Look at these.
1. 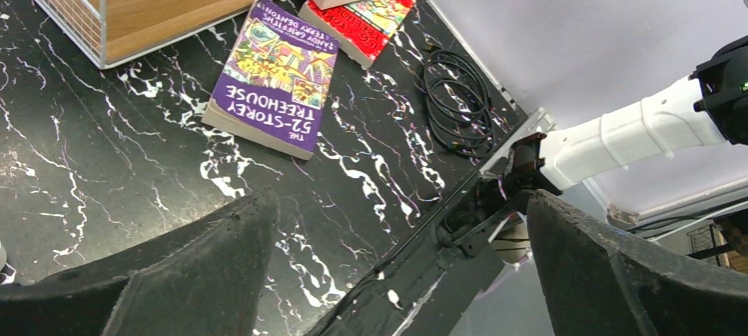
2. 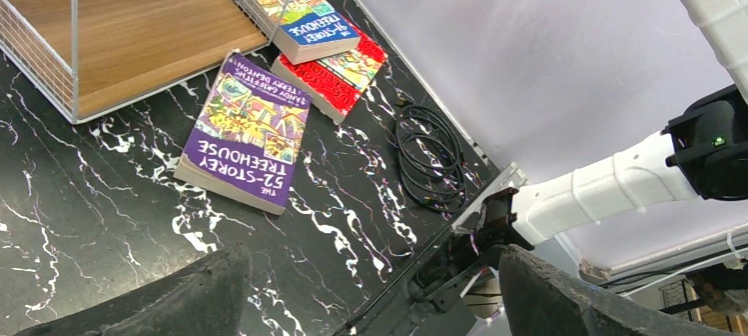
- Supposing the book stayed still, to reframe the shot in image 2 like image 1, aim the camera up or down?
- down
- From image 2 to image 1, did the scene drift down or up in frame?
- up
